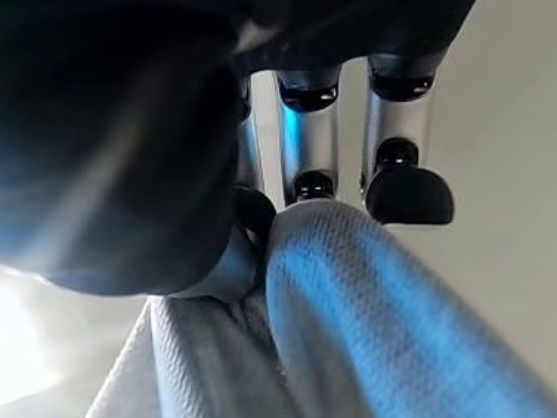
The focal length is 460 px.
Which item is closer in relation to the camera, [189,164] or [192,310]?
[189,164]

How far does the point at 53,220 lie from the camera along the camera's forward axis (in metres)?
0.062

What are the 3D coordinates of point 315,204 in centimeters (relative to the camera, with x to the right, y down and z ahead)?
(0.8, -0.1, 9.7)

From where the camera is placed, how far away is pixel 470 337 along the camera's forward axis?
0.264 feet

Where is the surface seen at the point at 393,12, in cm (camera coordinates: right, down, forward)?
(1.7, -3.0, 7.3)

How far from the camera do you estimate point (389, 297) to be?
0.264ft

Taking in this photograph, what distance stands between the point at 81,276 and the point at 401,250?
55 mm

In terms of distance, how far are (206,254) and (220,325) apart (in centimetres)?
1.8

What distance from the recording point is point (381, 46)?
0.084 meters

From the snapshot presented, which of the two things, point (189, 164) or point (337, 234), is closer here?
point (189, 164)

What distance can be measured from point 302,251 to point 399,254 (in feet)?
0.057

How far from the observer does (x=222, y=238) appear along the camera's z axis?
80 mm

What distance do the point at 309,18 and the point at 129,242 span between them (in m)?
0.042

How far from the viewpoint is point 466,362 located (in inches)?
3.11

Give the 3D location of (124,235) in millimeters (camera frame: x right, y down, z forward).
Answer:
(-22, 4, 66)

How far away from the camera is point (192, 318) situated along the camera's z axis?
3.54 inches

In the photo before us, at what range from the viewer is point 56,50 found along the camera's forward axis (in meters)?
0.047

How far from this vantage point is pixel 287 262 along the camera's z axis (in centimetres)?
8.9

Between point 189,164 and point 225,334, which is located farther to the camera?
point 225,334
